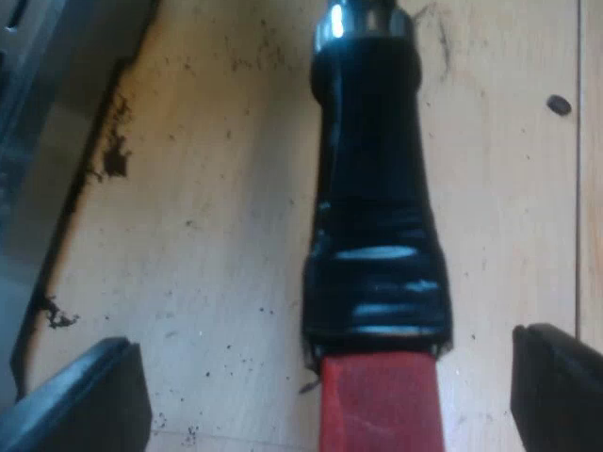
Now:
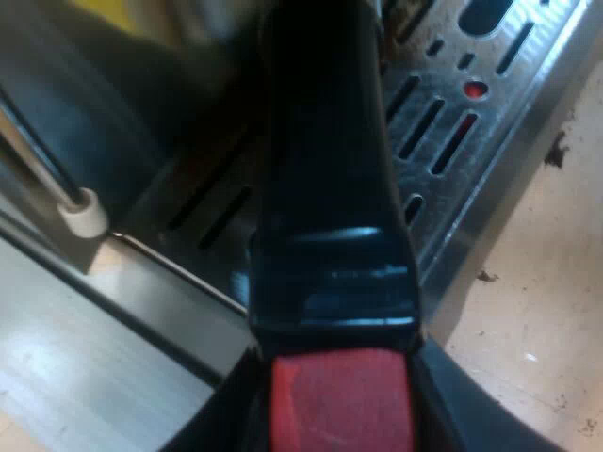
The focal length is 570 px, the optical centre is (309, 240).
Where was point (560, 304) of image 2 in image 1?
[145, 320]
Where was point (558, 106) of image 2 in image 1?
[45, 131]
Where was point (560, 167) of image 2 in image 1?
[123, 175]
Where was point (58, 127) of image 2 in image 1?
out of view
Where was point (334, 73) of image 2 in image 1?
moved
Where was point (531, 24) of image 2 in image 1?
out of view
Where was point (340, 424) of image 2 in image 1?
moved
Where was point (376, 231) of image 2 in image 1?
moved
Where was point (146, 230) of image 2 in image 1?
out of view
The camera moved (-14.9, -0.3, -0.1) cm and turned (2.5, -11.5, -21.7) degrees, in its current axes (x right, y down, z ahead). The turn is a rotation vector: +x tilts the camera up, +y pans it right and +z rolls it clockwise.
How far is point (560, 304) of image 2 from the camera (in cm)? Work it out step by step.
Same point in image 1: (145, 320)
Lens distortion: small
With the camera's turn undone = (145, 320) rotated by (-2.5, 11.5, 21.7) degrees = (239, 298)
Shift in x = 239 - 560 = -321 px
Pixels from centre = 239 - 309 = -70 px
Depth = (focal length * move right - pixels from centre * move ahead) / shift = (570 * (-14.9) - (-70) * (-0.1)) / (-321) = (-8493 - 7) / (-321) = -8500 / (-321) = 26.5 cm
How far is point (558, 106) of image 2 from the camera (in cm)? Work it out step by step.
Same point in image 1: (45, 131)
Lens distortion: small
With the camera's turn undone = (45, 131) rotated by (-2.5, 11.5, 21.7) degrees = (222, 99)
Shift in x = 222 - 558 = -336 px
Pixels from centre = 222 - 309 = -87 px
Depth = (focal length * move right - pixels from centre * move ahead) / shift = (570 * (-14.9) - (-87) * (-0.1)) / (-336) = (-8493 - 8.7) / (-336) = -8501.7 / (-336) = 25.3 cm
